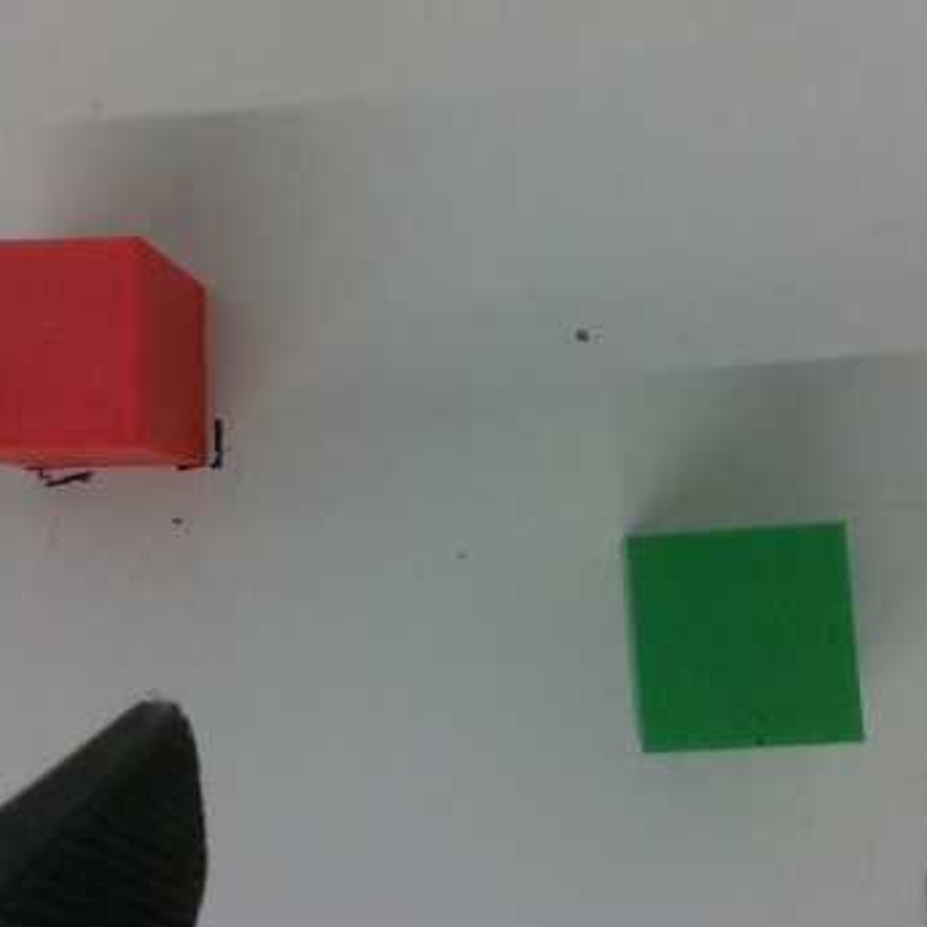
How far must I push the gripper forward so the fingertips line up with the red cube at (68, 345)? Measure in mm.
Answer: 160 millimetres
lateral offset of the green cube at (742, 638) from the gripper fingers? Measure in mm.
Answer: right 48 millimetres
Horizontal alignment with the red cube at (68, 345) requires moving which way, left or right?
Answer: left
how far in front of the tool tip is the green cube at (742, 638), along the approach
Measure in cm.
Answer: 14.2 centimetres
